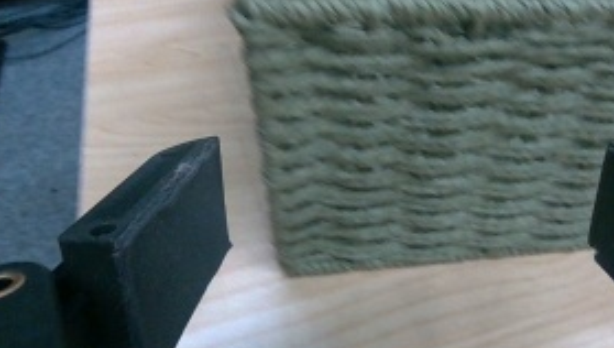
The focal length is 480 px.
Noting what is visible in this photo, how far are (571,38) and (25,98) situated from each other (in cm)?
129.0

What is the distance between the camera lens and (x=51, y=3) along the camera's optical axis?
1361 millimetres

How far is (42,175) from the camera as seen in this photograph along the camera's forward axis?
40.84 inches

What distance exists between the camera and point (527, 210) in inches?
7.05

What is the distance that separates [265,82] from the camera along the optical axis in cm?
13.6

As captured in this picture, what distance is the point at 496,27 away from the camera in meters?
0.124

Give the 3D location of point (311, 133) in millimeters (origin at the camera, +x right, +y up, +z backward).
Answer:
(2, 13, -149)

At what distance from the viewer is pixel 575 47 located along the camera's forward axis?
0.421ft

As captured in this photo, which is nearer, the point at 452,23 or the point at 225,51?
the point at 452,23

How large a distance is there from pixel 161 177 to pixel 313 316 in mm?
121

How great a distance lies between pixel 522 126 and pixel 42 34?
1458 mm

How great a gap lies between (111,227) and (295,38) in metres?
0.073

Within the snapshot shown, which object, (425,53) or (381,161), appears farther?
(381,161)

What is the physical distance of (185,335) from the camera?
0.189 metres

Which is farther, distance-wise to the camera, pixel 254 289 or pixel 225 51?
pixel 225 51

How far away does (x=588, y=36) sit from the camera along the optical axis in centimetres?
12.6

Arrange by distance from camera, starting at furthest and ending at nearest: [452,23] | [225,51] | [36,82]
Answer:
1. [36,82]
2. [225,51]
3. [452,23]

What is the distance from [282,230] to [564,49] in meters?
0.113

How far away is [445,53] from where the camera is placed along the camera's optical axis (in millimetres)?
130

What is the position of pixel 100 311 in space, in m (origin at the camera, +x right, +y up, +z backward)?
(-0.029, -0.019, -0.072)

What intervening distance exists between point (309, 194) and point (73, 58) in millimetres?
1289

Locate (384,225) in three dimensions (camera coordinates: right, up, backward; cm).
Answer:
(3.0, -2.0, -18.2)

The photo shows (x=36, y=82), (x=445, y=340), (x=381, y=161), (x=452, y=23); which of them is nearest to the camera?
(x=452, y=23)
